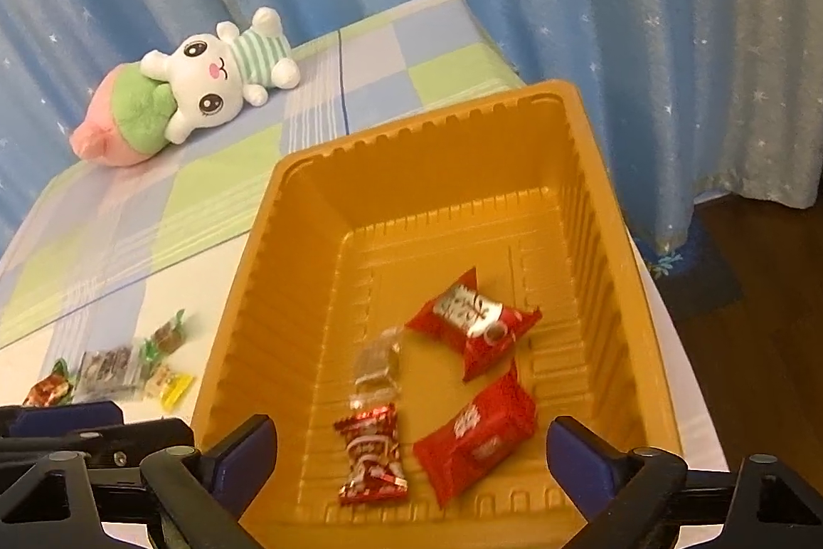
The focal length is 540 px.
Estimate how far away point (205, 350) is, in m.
0.374
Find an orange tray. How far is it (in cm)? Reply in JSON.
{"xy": [368, 223], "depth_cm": 38.7}
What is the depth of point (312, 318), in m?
0.336
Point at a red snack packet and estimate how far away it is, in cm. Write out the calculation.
Location: (482, 330)
Edges: (444, 291), (507, 351)
Size in pixels = sqrt((507 - 444)^2 + (351 - 291)^2) = 87 px
Actual size ≈ 4.5 cm
Depth = focal length * actual size / size in pixels = 540 * 4.5 / 87 = 27.9 cm
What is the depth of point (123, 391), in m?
0.372
